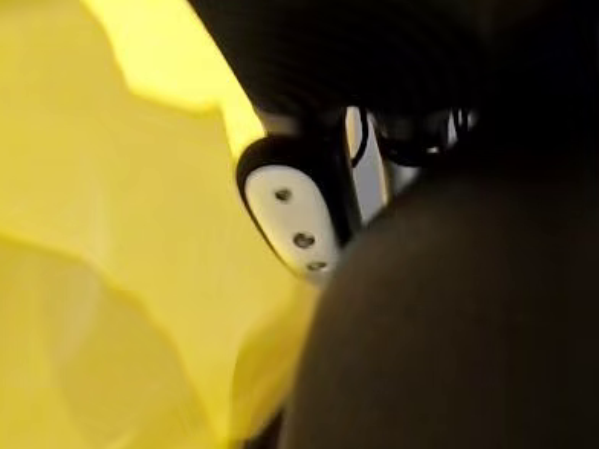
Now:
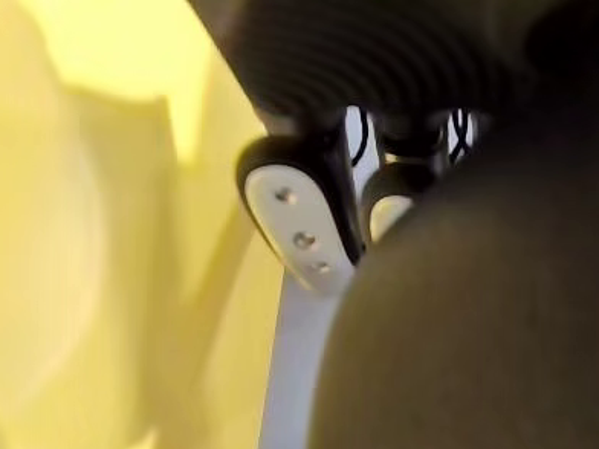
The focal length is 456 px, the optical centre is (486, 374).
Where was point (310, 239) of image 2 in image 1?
on the gripper
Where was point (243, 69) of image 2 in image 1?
on the gripper
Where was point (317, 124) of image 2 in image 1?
on the gripper
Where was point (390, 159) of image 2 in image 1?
on the gripper
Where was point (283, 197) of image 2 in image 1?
on the gripper
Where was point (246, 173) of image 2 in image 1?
on the gripper
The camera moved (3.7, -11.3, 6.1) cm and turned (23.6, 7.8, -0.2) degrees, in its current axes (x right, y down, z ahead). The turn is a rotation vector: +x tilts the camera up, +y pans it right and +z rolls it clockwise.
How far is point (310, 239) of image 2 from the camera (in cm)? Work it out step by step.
Same point in image 1: it moves with the camera, so can't triangulate
Estimated depth ~ 9.9 cm
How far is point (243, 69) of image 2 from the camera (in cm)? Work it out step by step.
Same point in image 1: it moves with the camera, so can't triangulate
Estimated depth ~ 6.8 cm
